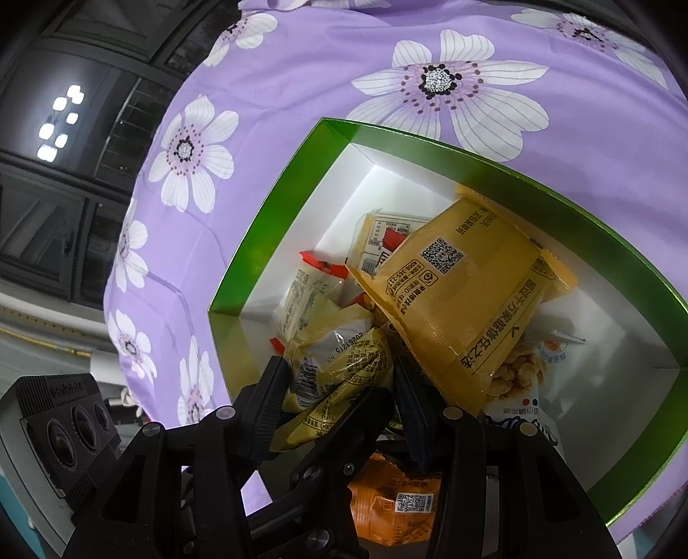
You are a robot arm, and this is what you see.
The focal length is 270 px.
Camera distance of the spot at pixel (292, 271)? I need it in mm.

251 mm

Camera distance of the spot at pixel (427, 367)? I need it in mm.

91 mm

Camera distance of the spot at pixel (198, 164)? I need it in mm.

411 mm

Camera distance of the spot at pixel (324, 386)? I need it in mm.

108 mm

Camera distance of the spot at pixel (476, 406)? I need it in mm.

80 mm

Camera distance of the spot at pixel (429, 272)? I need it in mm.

99 mm

